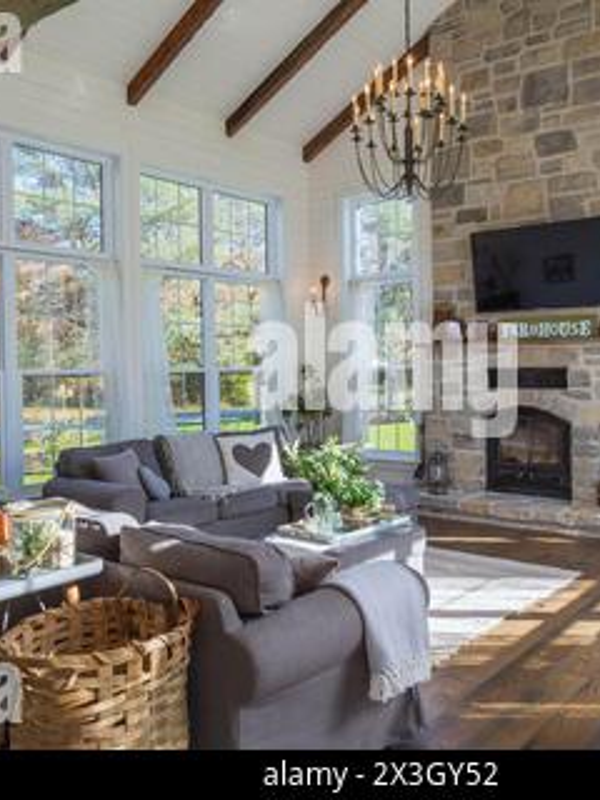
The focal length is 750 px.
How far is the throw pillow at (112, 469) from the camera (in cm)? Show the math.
Endpoints: (91, 464), (140, 464)
Real size ≈ 31.7 cm
Size in the image = 140 − 91 = 49 px
Depth = focal length × real size / size in the image = 750 × 31.7 / 49 = 485.2 cm
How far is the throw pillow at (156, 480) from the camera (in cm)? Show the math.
Endpoints: (142, 463), (162, 500)
Real size ≈ 27.9 cm
Size in the image = √((162 − 142)² + (500 − 463)²) = 42 px
Depth = focal length × real size / size in the image = 750 × 27.9 / 42 = 498.2 cm
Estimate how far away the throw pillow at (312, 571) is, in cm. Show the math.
Endpoints: (291, 566), (338, 566)
Real size ≈ 15.7 cm
Size in the image = 338 − 291 = 47 px
Depth = focal length × real size / size in the image = 750 × 15.7 / 47 = 250.5 cm
